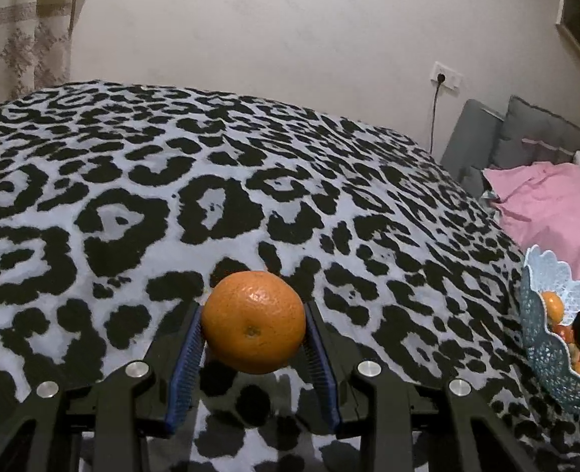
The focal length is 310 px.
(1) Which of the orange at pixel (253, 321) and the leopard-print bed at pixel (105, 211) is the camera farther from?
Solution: The leopard-print bed
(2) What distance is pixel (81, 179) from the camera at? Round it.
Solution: 20 centimeters
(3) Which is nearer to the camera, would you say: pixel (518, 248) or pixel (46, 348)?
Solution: Pixel (46, 348)
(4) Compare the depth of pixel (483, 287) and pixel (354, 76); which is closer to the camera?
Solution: Pixel (483, 287)
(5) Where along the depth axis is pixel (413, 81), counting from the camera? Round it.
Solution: 113 centimeters
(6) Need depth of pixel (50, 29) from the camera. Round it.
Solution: 65 centimeters
